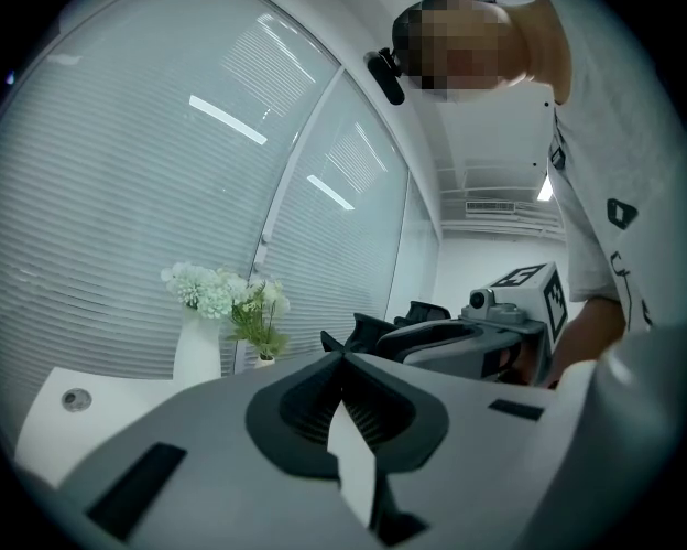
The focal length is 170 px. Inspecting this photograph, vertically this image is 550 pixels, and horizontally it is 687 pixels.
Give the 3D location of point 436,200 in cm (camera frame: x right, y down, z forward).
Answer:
(156.6, -125.8, 244.4)

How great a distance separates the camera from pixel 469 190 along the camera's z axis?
7.804 feet

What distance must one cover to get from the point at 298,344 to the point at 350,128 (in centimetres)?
115.6

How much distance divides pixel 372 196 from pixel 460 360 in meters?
1.056

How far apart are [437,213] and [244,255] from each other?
301.6 centimetres

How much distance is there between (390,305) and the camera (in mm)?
1319

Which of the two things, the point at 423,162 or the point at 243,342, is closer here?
the point at 243,342

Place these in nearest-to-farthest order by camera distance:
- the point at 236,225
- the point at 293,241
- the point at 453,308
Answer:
the point at 236,225 < the point at 293,241 < the point at 453,308

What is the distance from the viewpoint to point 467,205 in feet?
7.906

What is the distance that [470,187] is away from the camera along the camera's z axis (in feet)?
7.822

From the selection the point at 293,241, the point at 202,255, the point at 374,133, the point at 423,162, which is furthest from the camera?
the point at 423,162

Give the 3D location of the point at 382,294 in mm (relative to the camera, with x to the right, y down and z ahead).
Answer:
(289, 147, 1203)

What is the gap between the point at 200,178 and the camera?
330 millimetres

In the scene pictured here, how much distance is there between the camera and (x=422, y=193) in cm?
175.8

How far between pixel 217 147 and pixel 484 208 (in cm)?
347.4

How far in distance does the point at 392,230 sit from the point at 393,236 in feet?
0.162

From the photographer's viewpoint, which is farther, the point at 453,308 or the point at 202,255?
the point at 453,308

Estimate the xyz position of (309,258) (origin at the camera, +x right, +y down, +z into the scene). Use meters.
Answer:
(-0.138, -0.068, 0.670)

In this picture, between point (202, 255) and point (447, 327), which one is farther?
point (202, 255)

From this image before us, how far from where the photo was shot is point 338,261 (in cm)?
80.2

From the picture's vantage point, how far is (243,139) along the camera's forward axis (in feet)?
1.286

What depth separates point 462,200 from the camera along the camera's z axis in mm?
2713

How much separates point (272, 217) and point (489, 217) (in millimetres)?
3469
